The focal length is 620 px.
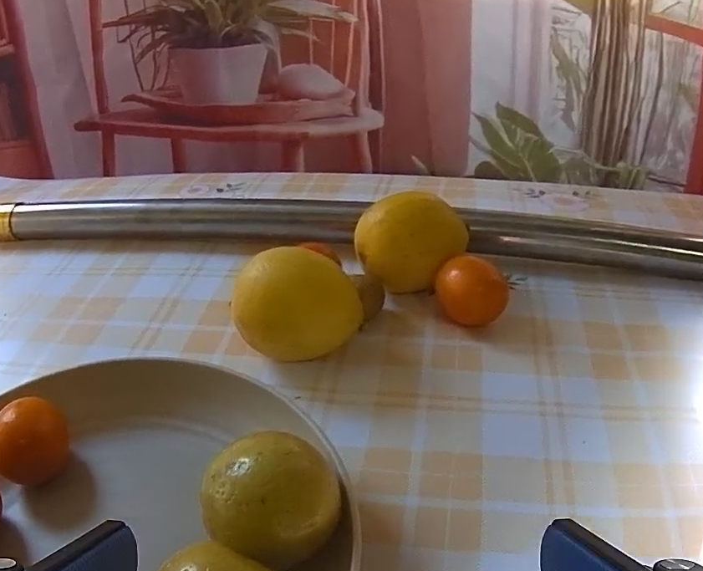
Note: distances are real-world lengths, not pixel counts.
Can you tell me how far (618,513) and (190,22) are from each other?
0.788 metres

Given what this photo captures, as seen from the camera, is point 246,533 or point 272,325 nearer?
point 246,533

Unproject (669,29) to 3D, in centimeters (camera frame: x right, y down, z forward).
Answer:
(37.2, -31.7, 63.4)

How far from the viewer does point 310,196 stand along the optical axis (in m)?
0.493

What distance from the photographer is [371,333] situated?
330 millimetres

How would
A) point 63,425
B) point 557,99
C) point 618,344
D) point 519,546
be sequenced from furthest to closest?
point 557,99, point 618,344, point 63,425, point 519,546

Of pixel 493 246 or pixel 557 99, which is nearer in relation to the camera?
pixel 493 246

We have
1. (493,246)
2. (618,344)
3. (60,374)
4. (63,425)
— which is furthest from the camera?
(493,246)

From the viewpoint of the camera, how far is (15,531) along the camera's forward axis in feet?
0.721

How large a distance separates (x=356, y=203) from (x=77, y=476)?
24.3 cm

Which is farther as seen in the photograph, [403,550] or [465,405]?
[465,405]

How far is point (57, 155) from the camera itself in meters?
0.939

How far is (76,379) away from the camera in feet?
0.881

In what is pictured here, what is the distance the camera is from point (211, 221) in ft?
1.379

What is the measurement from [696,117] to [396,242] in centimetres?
55.8

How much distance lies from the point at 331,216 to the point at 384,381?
0.464ft

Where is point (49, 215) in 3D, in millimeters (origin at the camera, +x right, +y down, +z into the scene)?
(-233, -61, 447)

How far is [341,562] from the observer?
19.3 cm

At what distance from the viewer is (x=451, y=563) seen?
8.29 inches

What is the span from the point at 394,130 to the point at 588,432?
611 millimetres

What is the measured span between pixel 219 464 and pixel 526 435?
137 millimetres

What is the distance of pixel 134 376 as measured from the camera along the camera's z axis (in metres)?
0.271

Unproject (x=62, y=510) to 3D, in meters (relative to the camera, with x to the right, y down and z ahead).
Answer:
(-0.122, 0.091, 0.230)
